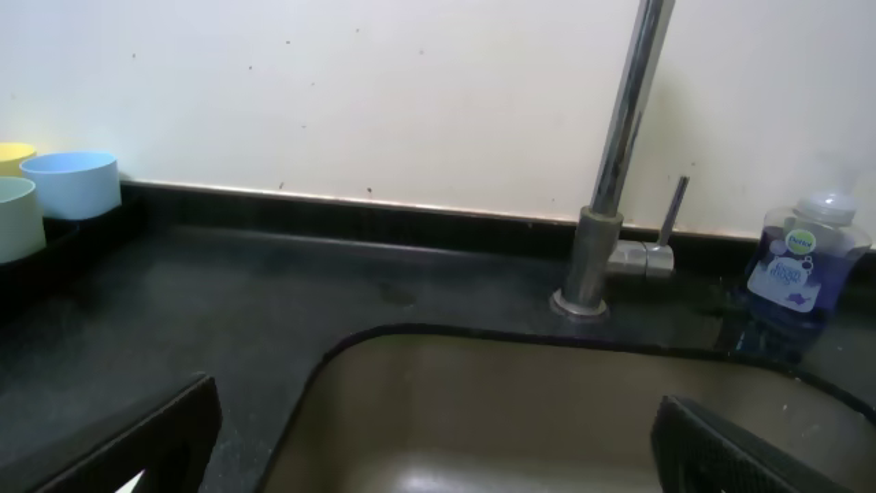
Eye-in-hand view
Check whether the tap at pixel column 609, row 178 lies right of the TCP.
Options: No | Yes
Answer: Yes
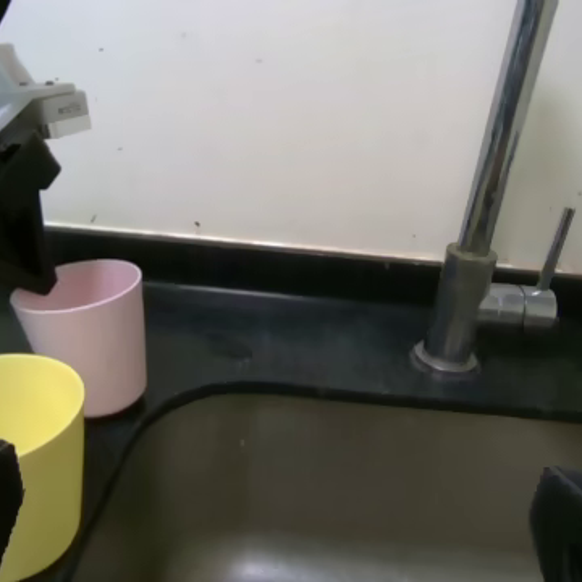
Check whether the pink cup at pixel column 83, row 330 lies right of the TCP.
Options: No | Yes
Answer: No
